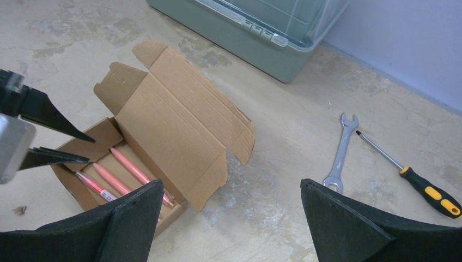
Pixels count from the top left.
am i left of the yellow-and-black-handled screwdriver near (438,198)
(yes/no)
yes
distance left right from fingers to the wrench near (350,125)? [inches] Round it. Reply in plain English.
Laterally, the wrench near (350,125) lies away from the gripper tips by 9 in right.
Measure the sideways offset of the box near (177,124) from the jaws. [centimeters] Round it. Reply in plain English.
The side-to-side move that centers the gripper on the box near (177,124) is 8 cm left.
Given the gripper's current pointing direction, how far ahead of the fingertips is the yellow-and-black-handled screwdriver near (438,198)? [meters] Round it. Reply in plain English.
Projected onto the approach axis, the distance from the fingertips to the yellow-and-black-handled screwdriver near (438,198) comes to 0.10 m.
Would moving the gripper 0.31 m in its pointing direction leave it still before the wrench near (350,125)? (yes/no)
no
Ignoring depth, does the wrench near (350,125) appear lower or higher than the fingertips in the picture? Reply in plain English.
The wrench near (350,125) is higher in the picture.
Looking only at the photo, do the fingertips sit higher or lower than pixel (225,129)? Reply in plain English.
The fingertips are lower in the photo.
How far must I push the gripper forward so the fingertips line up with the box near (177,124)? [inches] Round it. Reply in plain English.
Looking down the gripper's axis, the fingertips are behind the box near (177,124) by 6 in.
